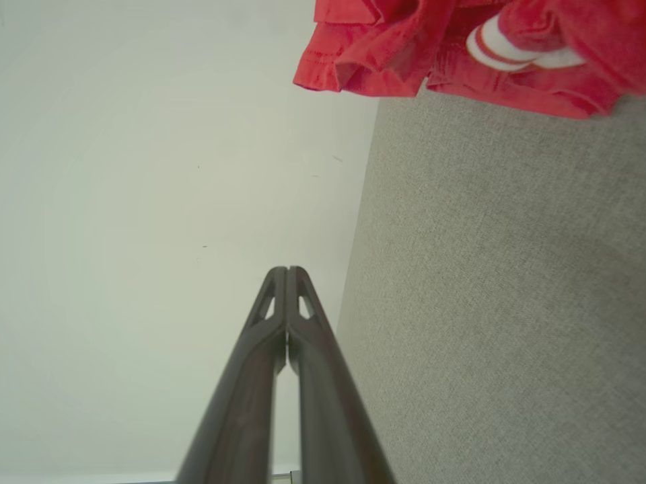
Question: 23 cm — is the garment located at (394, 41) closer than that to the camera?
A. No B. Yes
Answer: B

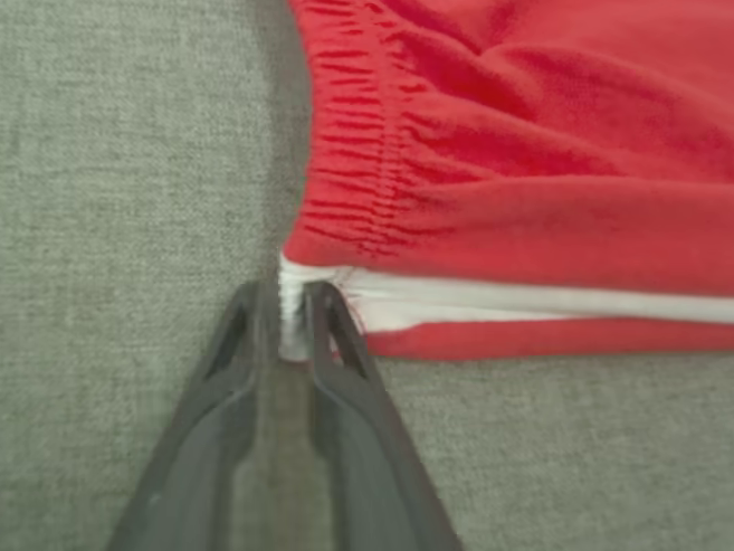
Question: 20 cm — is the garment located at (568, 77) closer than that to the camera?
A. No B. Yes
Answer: B

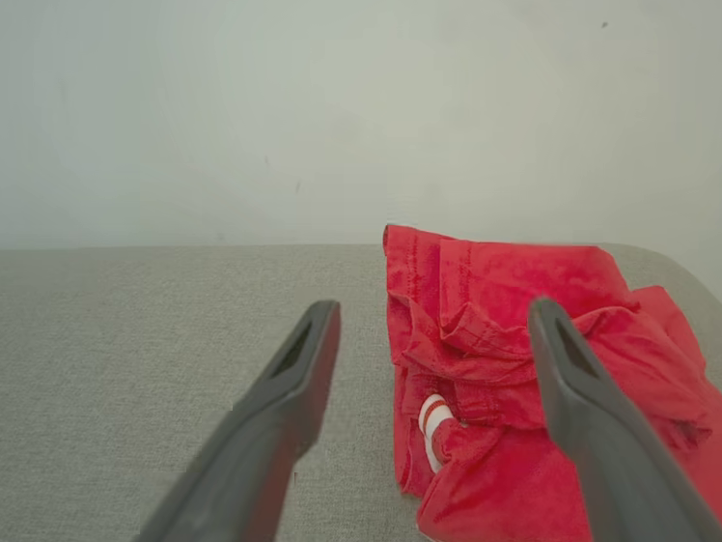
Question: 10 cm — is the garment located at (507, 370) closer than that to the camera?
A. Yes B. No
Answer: B

